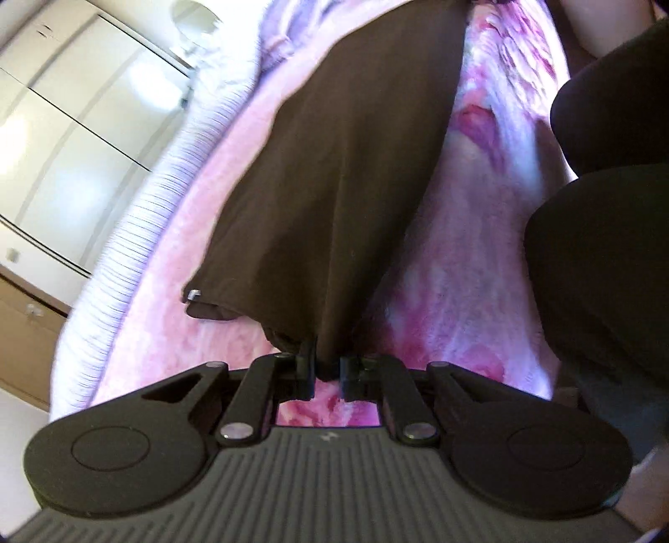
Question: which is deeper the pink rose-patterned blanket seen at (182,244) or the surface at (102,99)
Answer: The surface at (102,99).

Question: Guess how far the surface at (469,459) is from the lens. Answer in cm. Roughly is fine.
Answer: Approximately 5 cm.

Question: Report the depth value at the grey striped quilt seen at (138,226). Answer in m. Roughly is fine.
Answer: Approximately 0.73 m.

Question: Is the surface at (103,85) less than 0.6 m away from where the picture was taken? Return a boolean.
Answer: False

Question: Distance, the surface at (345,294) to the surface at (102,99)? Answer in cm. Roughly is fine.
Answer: Approximately 203 cm.

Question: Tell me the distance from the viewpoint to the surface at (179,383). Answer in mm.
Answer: Approximately 79 mm.

